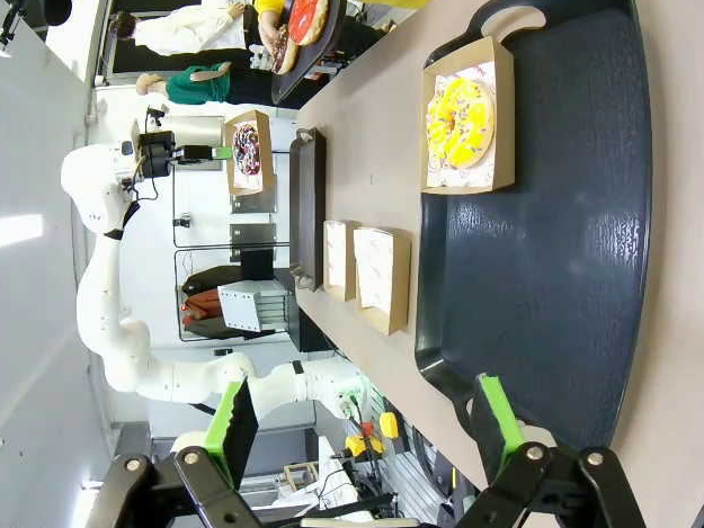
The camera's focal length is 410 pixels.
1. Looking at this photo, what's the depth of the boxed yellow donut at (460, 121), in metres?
about 0.372 m
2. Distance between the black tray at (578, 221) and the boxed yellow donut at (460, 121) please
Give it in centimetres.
about 15.4 cm
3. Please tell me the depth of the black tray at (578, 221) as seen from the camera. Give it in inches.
about 11.3 in
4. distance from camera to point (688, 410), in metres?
about 0.191 m
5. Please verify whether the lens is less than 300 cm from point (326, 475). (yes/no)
yes
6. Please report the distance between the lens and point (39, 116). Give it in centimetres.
about 242.3 cm
